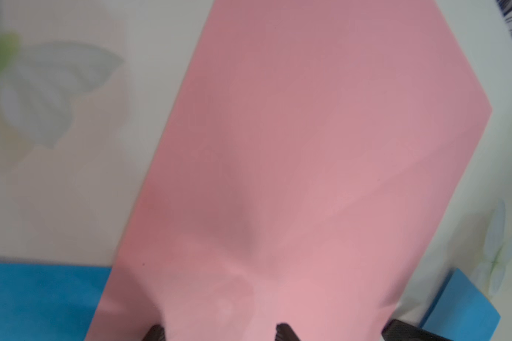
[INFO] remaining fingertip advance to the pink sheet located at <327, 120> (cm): 4.6
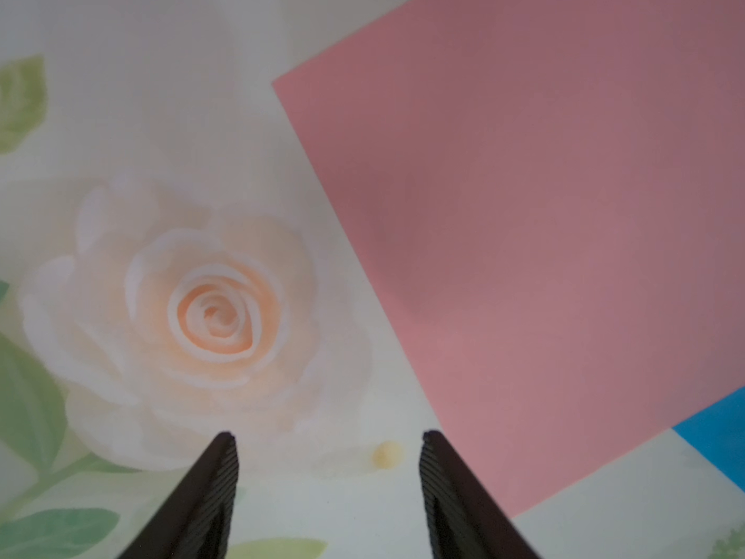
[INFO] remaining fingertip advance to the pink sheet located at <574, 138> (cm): 5.6
